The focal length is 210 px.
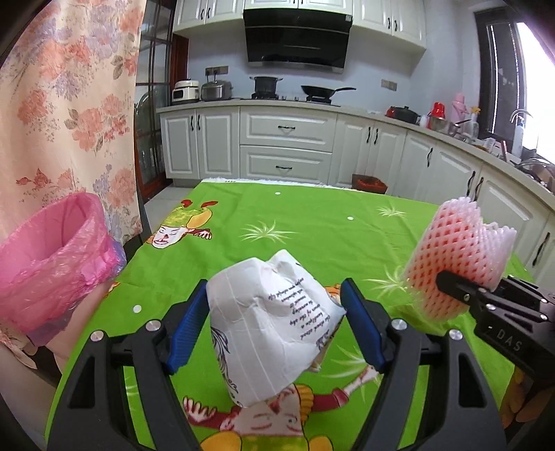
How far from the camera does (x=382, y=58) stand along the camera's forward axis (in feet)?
4.63

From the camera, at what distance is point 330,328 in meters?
0.09

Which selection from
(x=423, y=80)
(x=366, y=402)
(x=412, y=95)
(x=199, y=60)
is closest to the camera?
(x=366, y=402)

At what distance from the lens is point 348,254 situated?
27.7 cm

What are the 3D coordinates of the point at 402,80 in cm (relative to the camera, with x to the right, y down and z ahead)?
(128.3, -150.5, 149.5)

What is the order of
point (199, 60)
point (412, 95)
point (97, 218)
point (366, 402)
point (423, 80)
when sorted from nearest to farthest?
point (366, 402)
point (97, 218)
point (423, 80)
point (412, 95)
point (199, 60)

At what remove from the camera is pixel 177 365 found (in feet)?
0.20

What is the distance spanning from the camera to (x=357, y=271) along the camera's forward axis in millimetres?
251

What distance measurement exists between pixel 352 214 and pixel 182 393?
1.189 feet

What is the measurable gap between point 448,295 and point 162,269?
1.008 ft

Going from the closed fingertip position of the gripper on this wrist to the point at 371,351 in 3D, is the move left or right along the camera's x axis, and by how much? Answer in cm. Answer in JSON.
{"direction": "right", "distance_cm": 3.7}

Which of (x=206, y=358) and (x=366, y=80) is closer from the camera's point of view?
(x=206, y=358)

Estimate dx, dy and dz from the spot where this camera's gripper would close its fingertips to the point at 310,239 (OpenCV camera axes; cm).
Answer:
(4.9, -1.9, 17.1)

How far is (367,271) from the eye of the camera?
0.25m

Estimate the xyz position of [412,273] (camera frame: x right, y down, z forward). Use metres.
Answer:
(0.130, 0.043, 0.172)

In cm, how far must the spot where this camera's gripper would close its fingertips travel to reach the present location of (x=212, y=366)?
9.9

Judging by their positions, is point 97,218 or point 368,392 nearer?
point 368,392

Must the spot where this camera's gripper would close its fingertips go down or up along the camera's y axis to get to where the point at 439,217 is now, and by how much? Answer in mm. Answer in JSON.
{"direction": "up", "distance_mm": 44}

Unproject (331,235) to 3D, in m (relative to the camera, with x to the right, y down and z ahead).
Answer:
(0.082, 0.010, 0.312)

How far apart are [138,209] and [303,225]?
1.854 ft

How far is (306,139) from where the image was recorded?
152.2 cm

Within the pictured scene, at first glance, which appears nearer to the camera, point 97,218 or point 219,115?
point 97,218

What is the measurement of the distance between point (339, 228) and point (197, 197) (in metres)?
0.27

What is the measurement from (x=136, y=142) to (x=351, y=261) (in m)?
2.03

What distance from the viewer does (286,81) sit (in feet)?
5.60

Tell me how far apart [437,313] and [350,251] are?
0.15m

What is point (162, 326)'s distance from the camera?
6.8 centimetres
